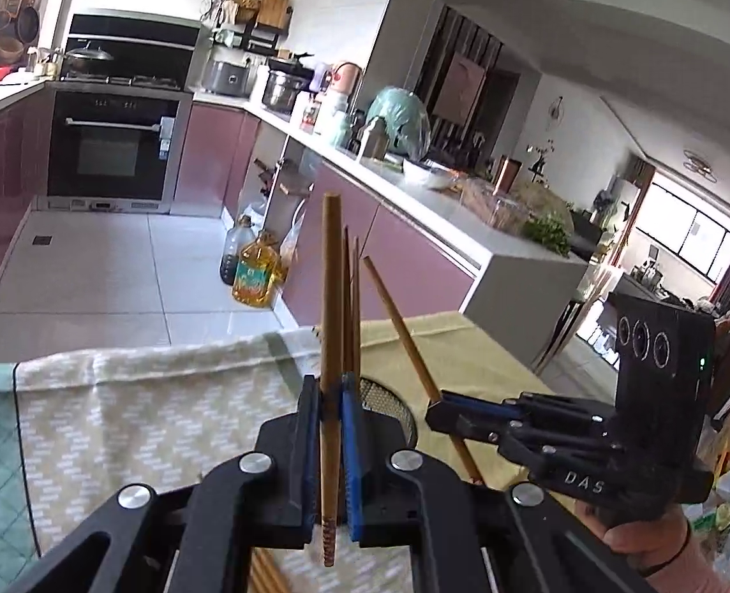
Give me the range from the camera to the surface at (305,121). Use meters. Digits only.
1.801

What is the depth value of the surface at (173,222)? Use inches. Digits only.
84.7

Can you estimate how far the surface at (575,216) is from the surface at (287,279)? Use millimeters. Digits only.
2304

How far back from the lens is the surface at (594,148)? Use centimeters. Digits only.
491.0

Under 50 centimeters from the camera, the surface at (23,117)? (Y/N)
N

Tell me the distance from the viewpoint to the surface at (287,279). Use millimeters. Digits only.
1657

